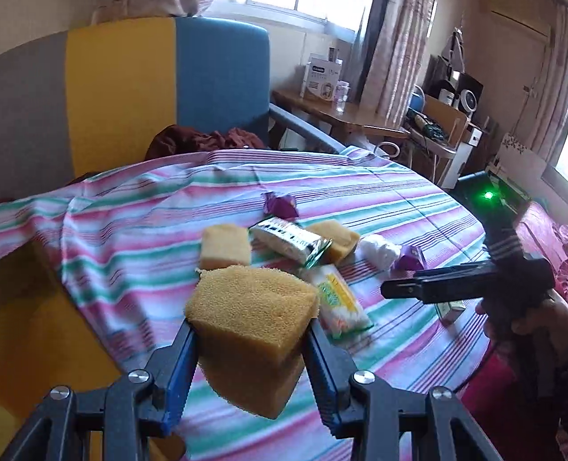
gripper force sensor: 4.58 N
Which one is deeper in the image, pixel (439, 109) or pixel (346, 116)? Pixel (439, 109)
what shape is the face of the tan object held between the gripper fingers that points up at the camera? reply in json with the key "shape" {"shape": "hexagon"}
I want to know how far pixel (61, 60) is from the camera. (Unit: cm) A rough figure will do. Approx. 51 centimetres
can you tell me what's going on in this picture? a gripper is holding up a tan faceted object over a bed scattered with small items, while someone's hand holds another black gripper device on the right.
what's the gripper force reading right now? 4.58 N
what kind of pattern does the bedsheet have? it has wavy stripes in several colours, including white, green and purple.
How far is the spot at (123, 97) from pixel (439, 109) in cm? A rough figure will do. Approx. 215 centimetres
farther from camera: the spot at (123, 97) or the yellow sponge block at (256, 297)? The spot at (123, 97)
